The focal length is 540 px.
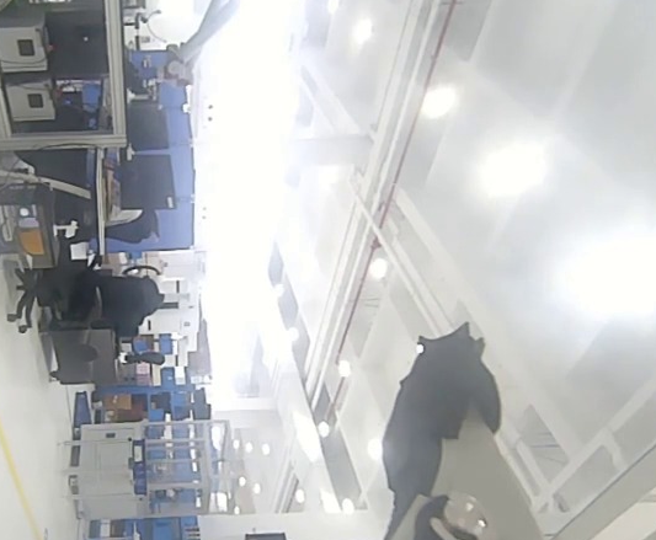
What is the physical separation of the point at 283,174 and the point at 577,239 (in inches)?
127.12

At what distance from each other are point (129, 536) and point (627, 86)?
6.34m

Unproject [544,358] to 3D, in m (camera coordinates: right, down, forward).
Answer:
(1.855, 0.877, 5.976)

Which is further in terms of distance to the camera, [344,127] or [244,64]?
[344,127]

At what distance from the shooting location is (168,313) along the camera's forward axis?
5020mm

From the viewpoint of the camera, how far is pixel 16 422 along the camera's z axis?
332.1 cm

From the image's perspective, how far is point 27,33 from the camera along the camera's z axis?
2.78 metres

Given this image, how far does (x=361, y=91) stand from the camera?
24.687ft

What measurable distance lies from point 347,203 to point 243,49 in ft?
7.62

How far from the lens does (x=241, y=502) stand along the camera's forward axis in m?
7.20

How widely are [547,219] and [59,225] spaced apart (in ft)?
14.67

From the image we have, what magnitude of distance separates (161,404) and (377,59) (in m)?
4.94

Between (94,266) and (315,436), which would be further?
(315,436)

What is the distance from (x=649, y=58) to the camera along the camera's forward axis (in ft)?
17.35

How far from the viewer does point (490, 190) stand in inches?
257.56

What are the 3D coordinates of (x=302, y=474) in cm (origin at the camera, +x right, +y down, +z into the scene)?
(-40.8, 290.2, 779.2)

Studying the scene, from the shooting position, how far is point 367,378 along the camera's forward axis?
7971 millimetres

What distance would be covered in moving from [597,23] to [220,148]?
357.8cm

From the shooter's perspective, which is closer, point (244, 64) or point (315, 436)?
point (244, 64)

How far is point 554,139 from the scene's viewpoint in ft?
19.52

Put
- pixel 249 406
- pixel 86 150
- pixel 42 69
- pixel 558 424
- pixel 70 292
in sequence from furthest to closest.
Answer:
pixel 249 406 > pixel 558 424 > pixel 70 292 > pixel 86 150 > pixel 42 69

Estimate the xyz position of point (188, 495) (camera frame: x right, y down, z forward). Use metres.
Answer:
(-1.614, 2.663, 6.087)

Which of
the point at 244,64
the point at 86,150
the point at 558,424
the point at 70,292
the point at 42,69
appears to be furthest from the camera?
the point at 244,64
